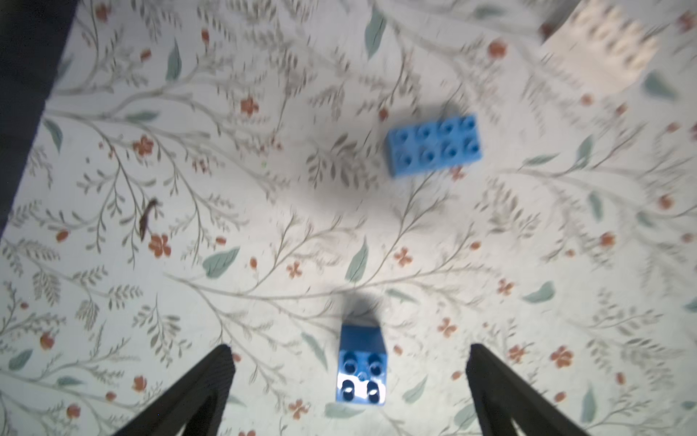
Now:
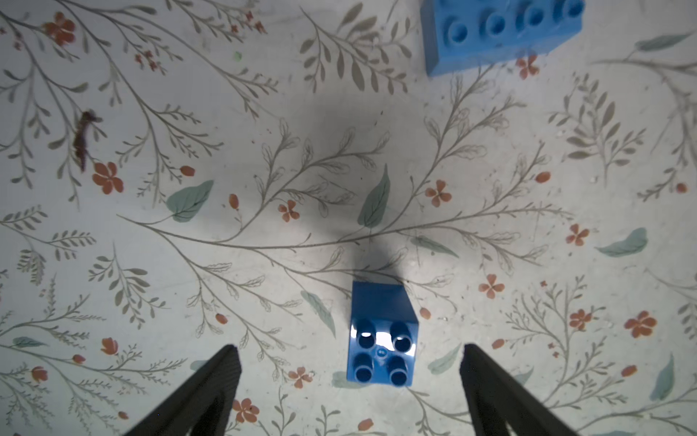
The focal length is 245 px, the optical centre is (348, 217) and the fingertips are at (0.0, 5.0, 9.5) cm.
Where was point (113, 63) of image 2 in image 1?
[176, 167]
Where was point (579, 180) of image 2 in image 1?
[500, 248]
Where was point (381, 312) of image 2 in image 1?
[361, 347]
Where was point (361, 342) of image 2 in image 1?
[346, 369]
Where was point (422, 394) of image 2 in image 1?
[399, 422]
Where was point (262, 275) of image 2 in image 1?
[271, 321]
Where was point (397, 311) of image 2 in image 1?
[374, 347]
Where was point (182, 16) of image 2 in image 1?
[227, 139]
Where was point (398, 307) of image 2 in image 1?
[374, 343]
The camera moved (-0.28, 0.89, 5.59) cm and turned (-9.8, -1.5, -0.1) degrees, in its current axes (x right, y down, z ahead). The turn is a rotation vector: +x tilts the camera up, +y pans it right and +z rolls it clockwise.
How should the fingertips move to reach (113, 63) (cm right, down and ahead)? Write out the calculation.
Same point in image 1: (176, 167)
Lens distortion: small
Corrected for the turn = (176, 167) rotated by (9.8, 1.5, 0.1) degrees = (177, 122)
Shift in x = 177 - 113 = 64 px
Pixels from centre = 177 - 348 = -171 px
Depth = (focal length * move right - pixels from centre * move ahead) / shift = (245 * (-0.28) - (-171) * 5.59) / 64 = (-68.6 - (-955.89)) / 64 = 887.29 / 64 = 13.9 cm
Right of the camera ~ -13.4 cm
Down from the camera ~ -8.3 cm
From the fingertips = (right, down, depth) - fingertips = (-13.4, -8.3, 13.9) - (0.0, 5.0, 9.5) = (-13.4, -13.3, 4.4) cm
If I closed now, would that point be between the fingertips? no
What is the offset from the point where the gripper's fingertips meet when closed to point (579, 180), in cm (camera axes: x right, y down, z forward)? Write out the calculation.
Same point in image 1: (500, 248)
Lens distortion: small
Corrected for the turn = (500, 248) rotated by (9.8, 1.5, 0.1) degrees = (508, 206)
Shift in x = 508 - 579 = -71 px
Pixels from centre = 508 - 348 = 160 px
Depth = (focal length * move right - pixels from centre * move ahead) / shift = (245 * (-0.28) - 160 * 5.59) / (-71) = (-68.6 - 894.4) / (-71) = -963 / (-71) = 13.6 cm
Right of the camera = (x - centre x) * depth / focal length = (579 - 348) * 13.6 / 245 = 12.8 cm
Down from the camera = (y - centre y) * depth / focal length = (180 - 217) * 13.6 / 245 = -2.1 cm
From the fingertips = (right, down, depth) - fingertips = (12.8, -2.1, 13.6) - (0.0, 5.0, 9.5) = (12.8, -7.1, 4.1) cm
If I closed now, would that point be between the fingertips? no
